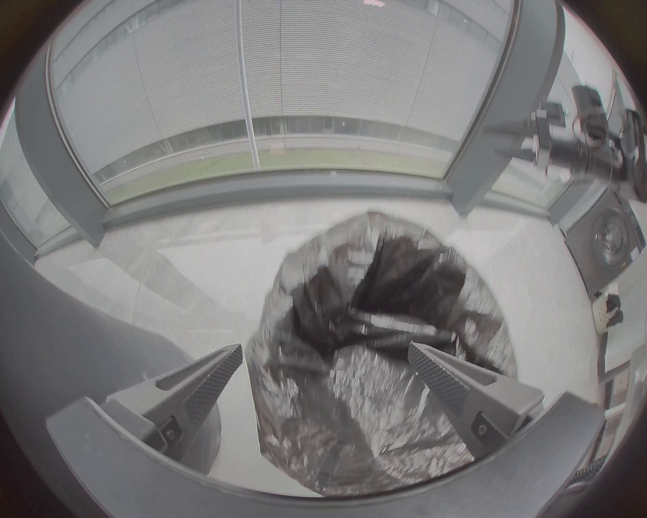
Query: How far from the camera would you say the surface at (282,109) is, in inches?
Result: Approximately 13.8 inches.
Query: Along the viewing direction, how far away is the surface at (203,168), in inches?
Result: Estimated at 17.1 inches.
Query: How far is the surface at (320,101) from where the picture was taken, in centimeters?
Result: 34.6 centimeters or so.
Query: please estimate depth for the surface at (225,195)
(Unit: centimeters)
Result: Around 44.0 centimeters.
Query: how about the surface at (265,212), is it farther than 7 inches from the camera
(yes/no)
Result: yes
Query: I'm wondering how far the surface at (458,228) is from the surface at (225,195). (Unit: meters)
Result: The distance is about 0.751 meters.
